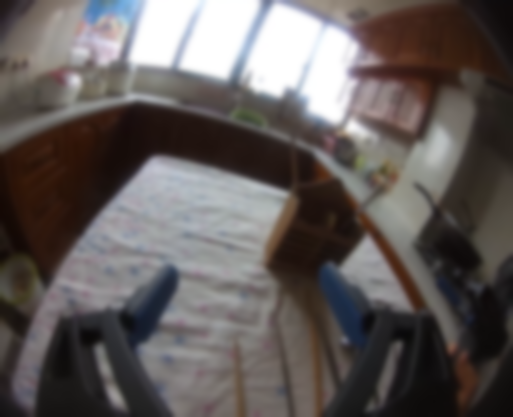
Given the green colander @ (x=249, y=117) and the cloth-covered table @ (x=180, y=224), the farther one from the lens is the green colander.
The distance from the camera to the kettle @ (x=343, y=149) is 145.6 centimeters.
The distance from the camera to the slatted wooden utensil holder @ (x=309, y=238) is 31.2 centimeters.
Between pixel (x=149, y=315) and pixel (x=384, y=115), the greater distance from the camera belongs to pixel (x=384, y=115).
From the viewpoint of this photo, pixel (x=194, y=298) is 25.1 centimeters away.
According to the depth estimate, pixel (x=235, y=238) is 38.7 centimeters from the camera.
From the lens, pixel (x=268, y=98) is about 166.9 centimeters away.
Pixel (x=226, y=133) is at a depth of 133.2 centimeters.
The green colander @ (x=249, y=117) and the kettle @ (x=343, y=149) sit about 85.5 centimeters from each other.
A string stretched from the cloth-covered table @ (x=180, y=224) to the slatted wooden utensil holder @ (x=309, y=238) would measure 23.7 centimeters.
